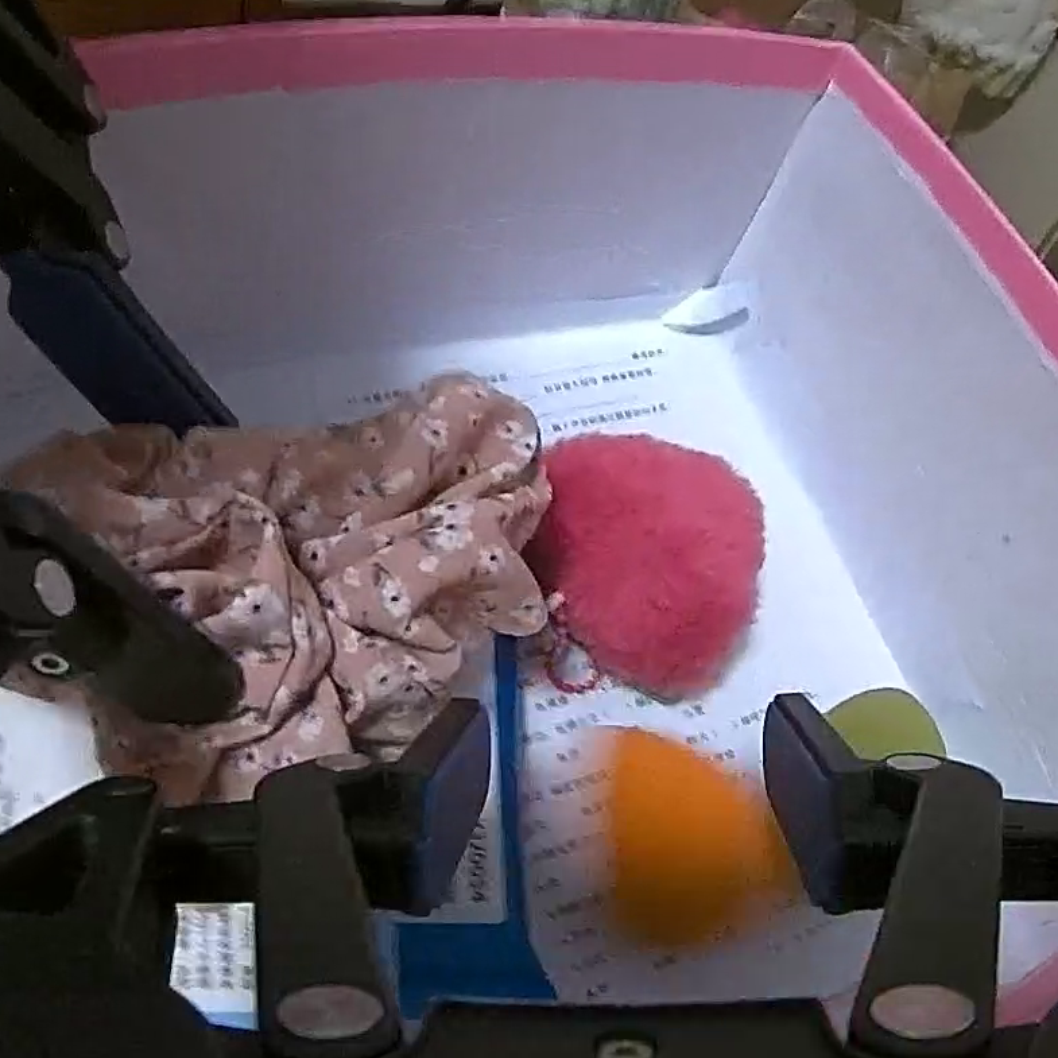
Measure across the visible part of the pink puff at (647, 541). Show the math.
Physical span ~ 5.8 cm
Edge pixels: (623, 680), (665, 442)
Span in pixels = sqrt((665 - 623)**2 + (680 - 442)**2) = 242 px
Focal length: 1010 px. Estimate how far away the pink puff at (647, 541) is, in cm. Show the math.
Depth = focal length * physical span / span in pixels = 1010 * 5.8 / 242 = 24.2 cm
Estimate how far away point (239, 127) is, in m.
0.186
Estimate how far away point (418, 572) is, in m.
0.172
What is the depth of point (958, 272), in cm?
22.6
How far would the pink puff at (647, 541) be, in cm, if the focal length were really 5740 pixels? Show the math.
Depth = focal length * physical span / span in pixels = 5740 * 5.8 / 242 = 137.6 cm
